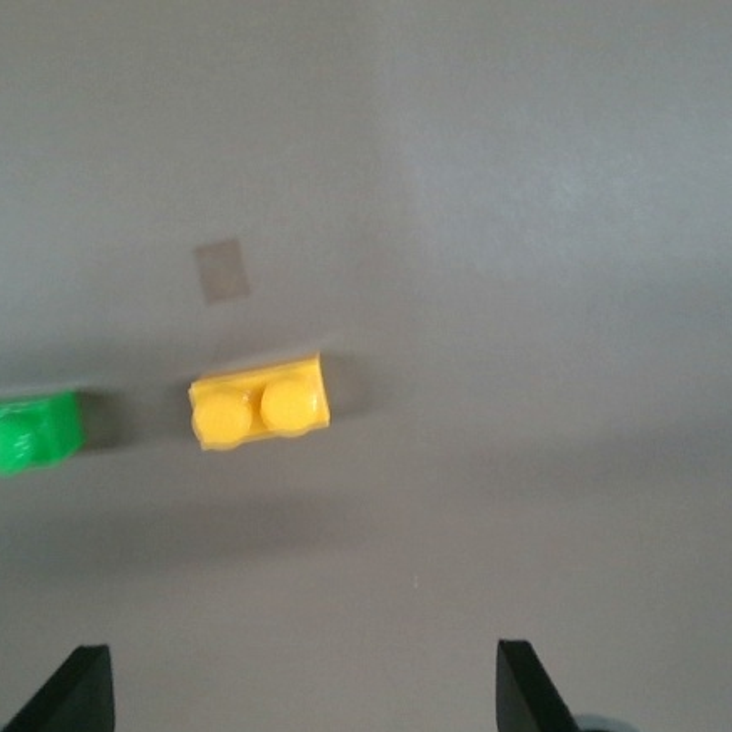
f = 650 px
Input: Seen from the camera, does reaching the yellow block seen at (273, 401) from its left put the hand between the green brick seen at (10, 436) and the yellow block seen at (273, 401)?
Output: yes
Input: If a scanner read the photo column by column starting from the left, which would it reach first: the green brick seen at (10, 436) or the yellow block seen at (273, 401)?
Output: the green brick
